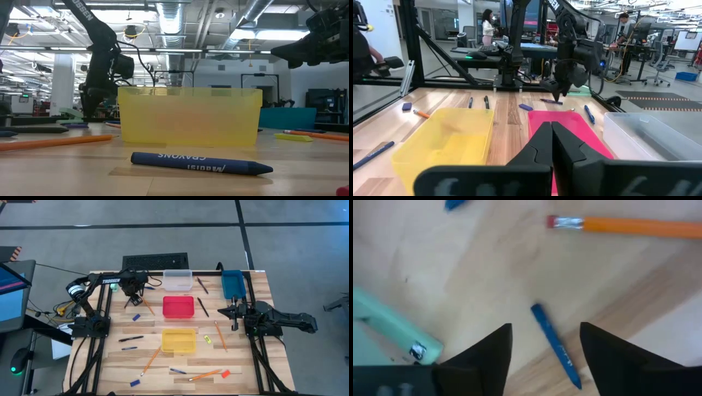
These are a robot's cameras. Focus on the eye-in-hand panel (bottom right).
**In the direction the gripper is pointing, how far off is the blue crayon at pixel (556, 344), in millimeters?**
22 mm.

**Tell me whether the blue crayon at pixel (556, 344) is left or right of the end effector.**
Right.

